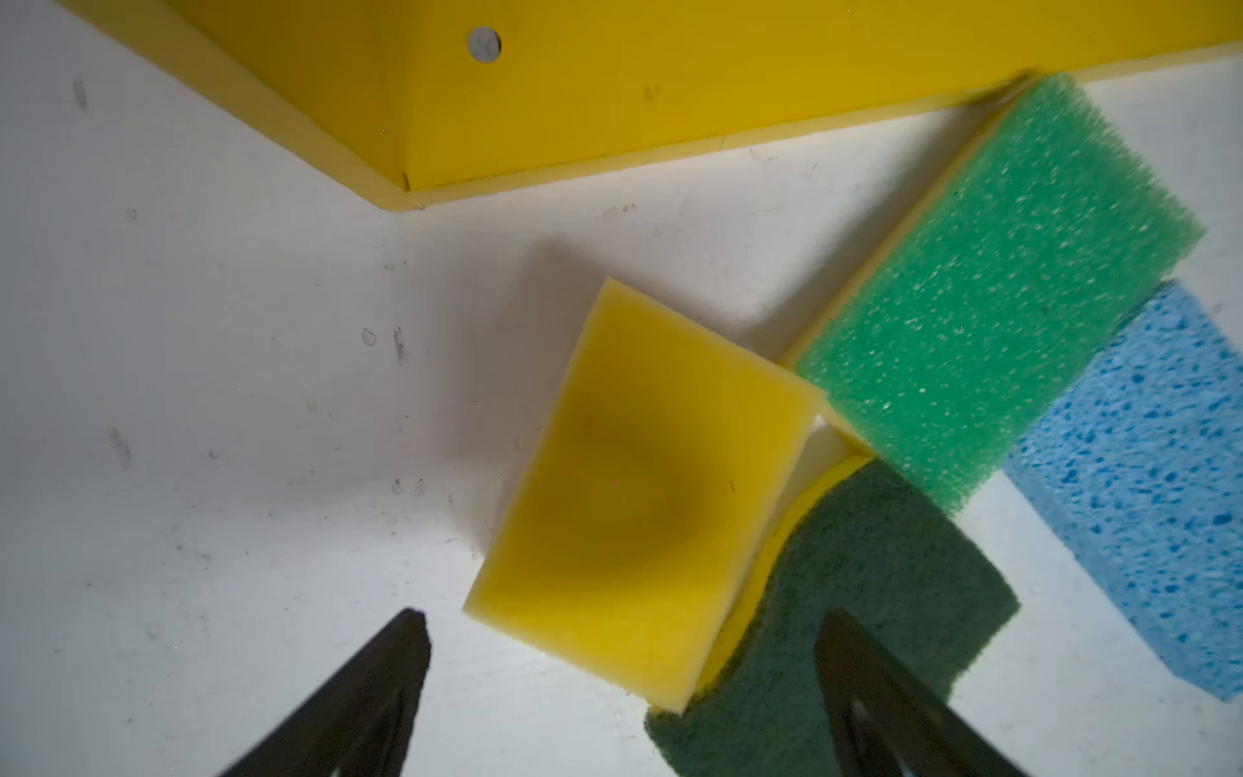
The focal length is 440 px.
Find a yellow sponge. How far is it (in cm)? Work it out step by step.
Location: (675, 432)
Opposite edges: (537, 447), (757, 548)
Size in pixels = sqrt((757 - 537)^2 + (548 - 447)^2) = 242 px
True size ≈ 6.8 cm
Distance from the camera = focal length * true size / size in pixels = 440 * 6.8 / 242 = 12.4 cm
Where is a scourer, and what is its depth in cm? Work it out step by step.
Location: (1046, 233)
Opposite edges: (864, 440), (1124, 146)
Size in pixels = sqrt((1124 - 864)^2 + (440 - 146)^2) = 392 px
True size ≈ 11.4 cm
Distance from the camera = focal length * true size / size in pixels = 440 * 11.4 / 392 = 12.8 cm
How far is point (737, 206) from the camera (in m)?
0.147
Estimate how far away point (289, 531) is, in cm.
14.9
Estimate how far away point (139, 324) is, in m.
0.143
